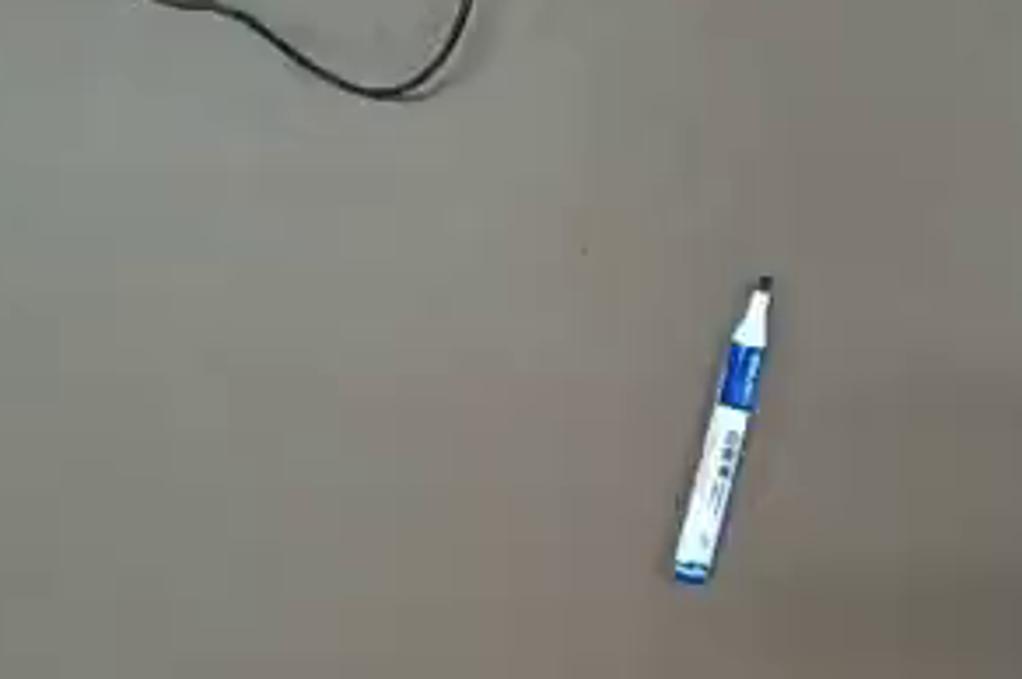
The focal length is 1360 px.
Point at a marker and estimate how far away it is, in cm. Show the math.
Location: (750, 344)
Edge pixels: (687, 582), (767, 278)
Apparent size = √((767 − 687)² + (582 − 278)²) = 314 px
Real size ≈ 13.7 cm
Distance from the camera = focal length × real size / apparent size = 1360 × 13.7 / 314 = 59.3 cm
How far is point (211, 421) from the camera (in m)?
0.595
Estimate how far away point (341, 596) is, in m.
0.606
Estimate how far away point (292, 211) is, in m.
0.583
